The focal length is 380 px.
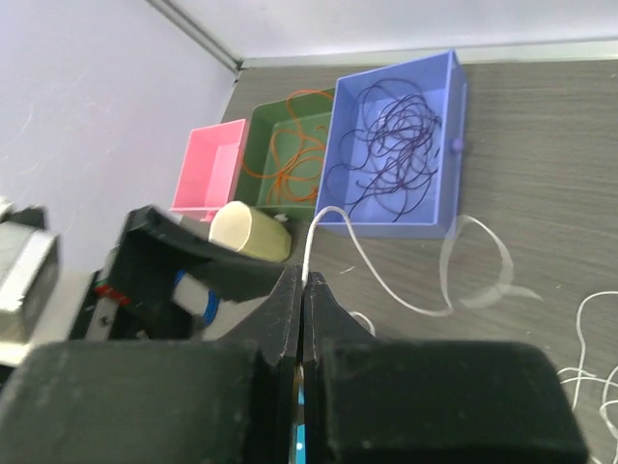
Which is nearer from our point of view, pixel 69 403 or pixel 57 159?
pixel 69 403

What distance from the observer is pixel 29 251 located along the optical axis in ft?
0.55

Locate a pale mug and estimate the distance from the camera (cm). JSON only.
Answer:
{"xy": [249, 232], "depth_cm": 51.5}

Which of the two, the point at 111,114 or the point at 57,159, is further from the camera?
the point at 111,114

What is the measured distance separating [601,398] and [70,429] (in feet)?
1.50

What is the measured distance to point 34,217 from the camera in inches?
6.97

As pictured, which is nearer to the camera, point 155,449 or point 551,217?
point 155,449

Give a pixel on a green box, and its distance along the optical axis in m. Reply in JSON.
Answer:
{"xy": [286, 157], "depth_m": 0.671}

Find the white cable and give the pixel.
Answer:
(386,286)

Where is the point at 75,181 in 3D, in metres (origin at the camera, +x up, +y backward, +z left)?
(0.093, -0.692, 0.433)

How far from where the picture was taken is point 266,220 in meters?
0.55

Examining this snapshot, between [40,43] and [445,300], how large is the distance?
0.73 meters

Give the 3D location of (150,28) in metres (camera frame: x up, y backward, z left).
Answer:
(0.394, -0.726, 0.311)

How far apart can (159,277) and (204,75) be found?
716 mm

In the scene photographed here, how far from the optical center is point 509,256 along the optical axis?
428 millimetres

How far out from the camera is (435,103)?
0.53 metres

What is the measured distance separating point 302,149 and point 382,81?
7.04 inches

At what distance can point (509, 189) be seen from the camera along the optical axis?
1.465 feet

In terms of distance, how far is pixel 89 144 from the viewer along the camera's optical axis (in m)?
0.69

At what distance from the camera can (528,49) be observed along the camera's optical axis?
0.49 metres

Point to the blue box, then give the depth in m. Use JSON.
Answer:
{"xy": [438, 208], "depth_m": 0.414}
